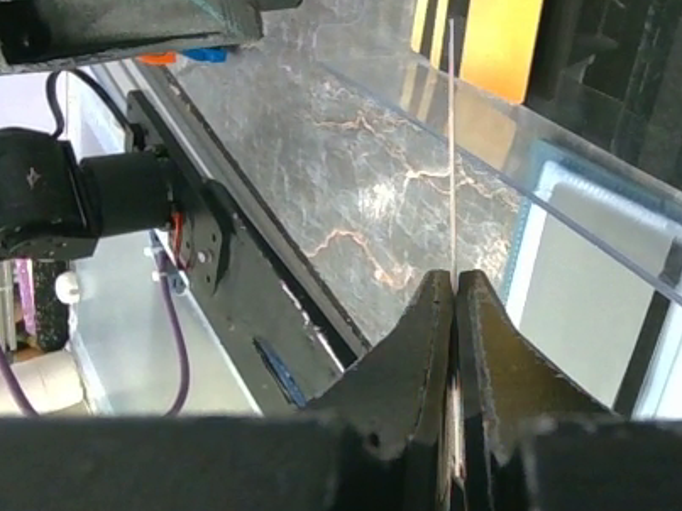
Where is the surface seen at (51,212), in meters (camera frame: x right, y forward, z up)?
(-0.193, 0.533, 0.031)

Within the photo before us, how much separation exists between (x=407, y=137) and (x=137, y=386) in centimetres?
58.6

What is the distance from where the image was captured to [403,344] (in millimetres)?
103

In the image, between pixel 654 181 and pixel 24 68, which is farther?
pixel 24 68

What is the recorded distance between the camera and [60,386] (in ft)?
3.545

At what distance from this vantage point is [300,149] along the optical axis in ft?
1.431

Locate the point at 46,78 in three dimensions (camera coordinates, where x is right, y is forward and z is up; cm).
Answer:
(-30.2, 80.8, 18.6)

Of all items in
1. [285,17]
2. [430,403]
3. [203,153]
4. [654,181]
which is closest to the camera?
[430,403]

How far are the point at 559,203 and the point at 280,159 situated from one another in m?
0.242

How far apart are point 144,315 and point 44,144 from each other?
25.9cm

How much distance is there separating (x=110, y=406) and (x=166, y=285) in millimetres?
354

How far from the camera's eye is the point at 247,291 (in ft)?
1.752

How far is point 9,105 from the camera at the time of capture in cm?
84.3

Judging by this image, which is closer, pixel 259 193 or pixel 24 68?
pixel 24 68

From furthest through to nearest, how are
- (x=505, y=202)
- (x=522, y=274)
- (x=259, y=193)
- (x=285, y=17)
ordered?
(x=259, y=193) > (x=285, y=17) > (x=505, y=202) > (x=522, y=274)

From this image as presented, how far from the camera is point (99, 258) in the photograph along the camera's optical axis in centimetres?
87.8

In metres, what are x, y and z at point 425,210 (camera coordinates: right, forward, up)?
(0.041, 0.344, 0.021)

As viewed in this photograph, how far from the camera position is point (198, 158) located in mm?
572

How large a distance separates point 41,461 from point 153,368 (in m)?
0.767

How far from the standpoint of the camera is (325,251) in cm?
43.6

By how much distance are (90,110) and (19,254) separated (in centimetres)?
27.3

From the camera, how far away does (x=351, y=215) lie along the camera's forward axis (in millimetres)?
404

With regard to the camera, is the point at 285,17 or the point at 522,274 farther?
the point at 285,17
